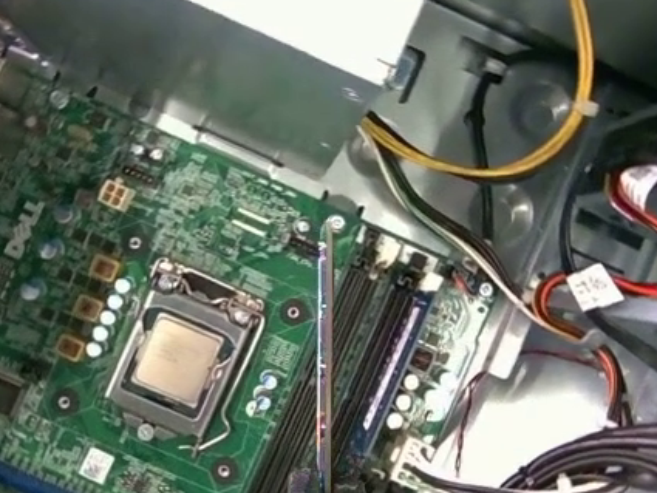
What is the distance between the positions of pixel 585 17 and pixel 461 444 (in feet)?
0.575

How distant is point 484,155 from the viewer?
0.286 metres

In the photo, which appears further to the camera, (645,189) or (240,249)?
(240,249)

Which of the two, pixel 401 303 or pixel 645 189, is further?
pixel 401 303

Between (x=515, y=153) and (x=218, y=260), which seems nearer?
(x=218, y=260)

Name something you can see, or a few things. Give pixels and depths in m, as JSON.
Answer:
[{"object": "processor socket", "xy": [184, 362], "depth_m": 0.256}]

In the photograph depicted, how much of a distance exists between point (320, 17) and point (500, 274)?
0.556 ft

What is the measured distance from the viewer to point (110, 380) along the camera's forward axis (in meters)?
0.255

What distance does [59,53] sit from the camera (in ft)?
0.774

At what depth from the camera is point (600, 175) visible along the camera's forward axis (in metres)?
0.262

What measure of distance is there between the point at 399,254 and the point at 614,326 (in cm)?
8.8

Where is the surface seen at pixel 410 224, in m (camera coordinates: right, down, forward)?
(0.037, -0.010, 0.283)

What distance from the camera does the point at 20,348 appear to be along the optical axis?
0.255 m

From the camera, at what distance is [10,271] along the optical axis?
10.06 inches

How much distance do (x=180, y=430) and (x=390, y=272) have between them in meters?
0.112

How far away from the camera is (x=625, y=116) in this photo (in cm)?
29.1

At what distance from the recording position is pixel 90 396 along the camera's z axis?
0.846 feet

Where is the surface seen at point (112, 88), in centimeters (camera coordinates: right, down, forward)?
(-9.5, -6.9, 26.3)
